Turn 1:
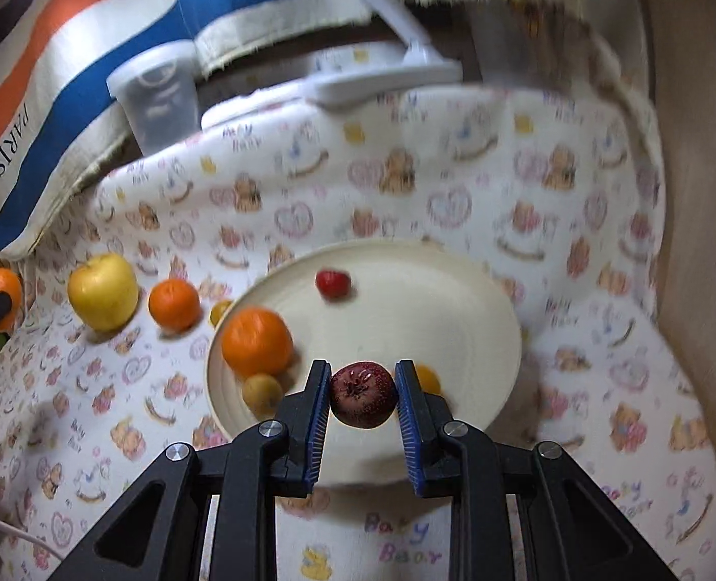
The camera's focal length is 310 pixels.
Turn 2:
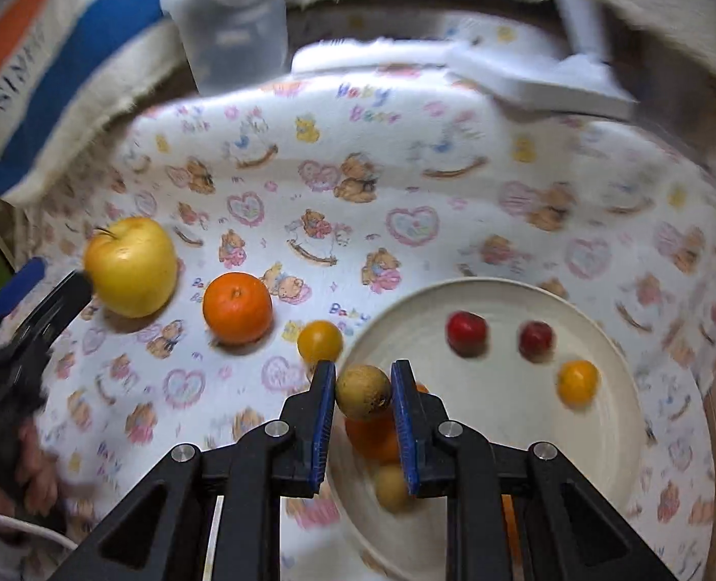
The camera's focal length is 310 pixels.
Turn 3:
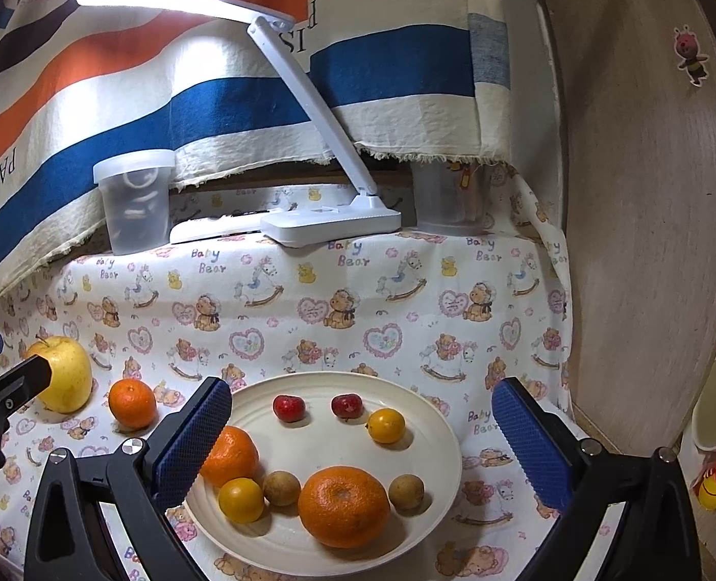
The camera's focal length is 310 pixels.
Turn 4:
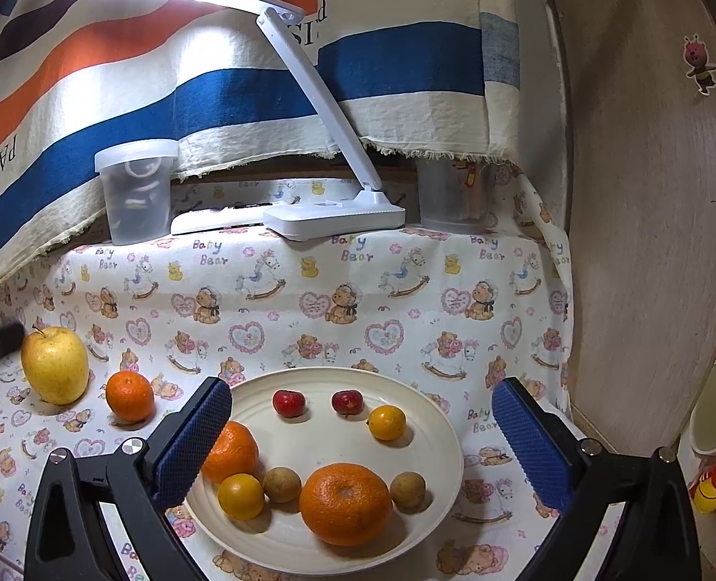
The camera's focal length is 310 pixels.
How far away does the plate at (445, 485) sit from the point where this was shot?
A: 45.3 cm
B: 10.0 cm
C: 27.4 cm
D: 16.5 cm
D: 16.5 cm
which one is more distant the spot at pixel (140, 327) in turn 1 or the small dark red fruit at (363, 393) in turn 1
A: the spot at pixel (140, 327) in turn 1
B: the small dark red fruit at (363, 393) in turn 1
A: the spot at pixel (140, 327) in turn 1
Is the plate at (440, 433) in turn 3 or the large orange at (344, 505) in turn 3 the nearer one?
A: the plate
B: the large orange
B: the large orange
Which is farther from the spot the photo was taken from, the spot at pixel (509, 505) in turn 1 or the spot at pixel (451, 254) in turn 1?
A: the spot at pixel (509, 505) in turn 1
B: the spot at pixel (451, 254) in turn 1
B: the spot at pixel (451, 254) in turn 1
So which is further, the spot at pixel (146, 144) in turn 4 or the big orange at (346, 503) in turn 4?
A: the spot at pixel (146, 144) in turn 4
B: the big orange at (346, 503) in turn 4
A: the spot at pixel (146, 144) in turn 4
